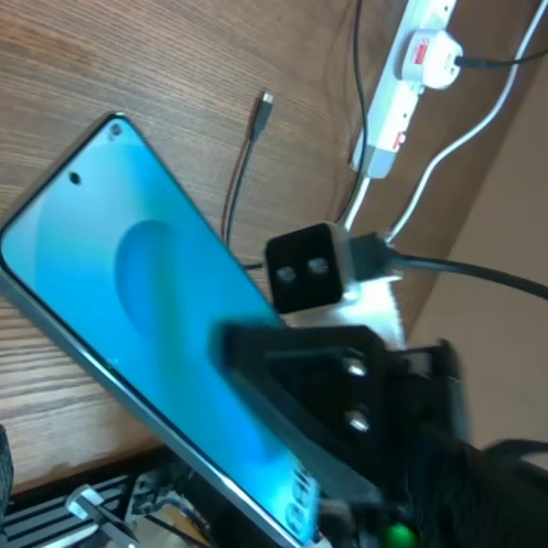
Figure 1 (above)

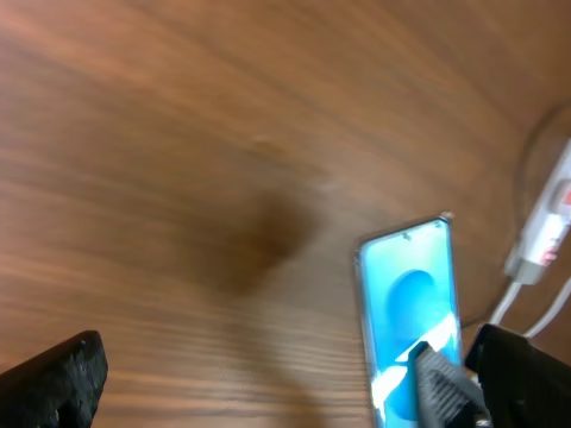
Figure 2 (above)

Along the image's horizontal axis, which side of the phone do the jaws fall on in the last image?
Left.
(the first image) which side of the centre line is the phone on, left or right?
Left.
